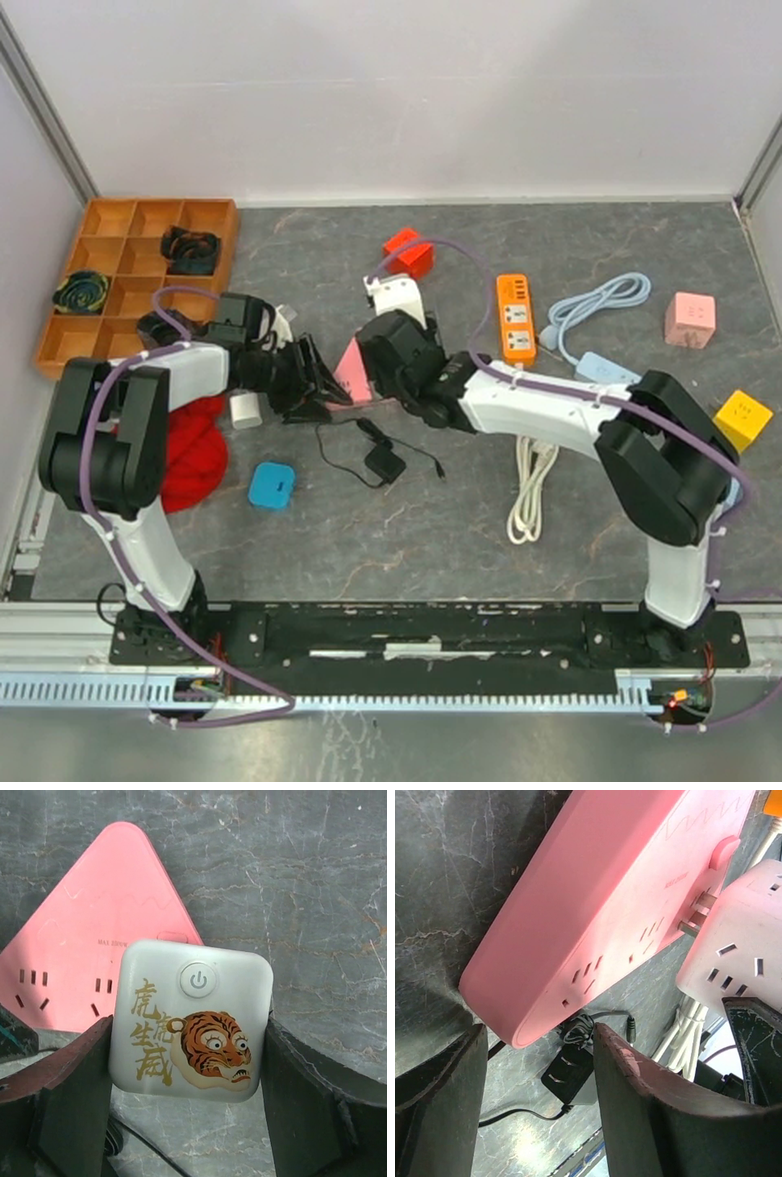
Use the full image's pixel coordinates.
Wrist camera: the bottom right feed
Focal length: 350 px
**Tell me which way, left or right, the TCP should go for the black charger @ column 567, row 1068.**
right

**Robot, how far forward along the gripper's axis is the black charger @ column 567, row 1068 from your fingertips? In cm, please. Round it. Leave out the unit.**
2

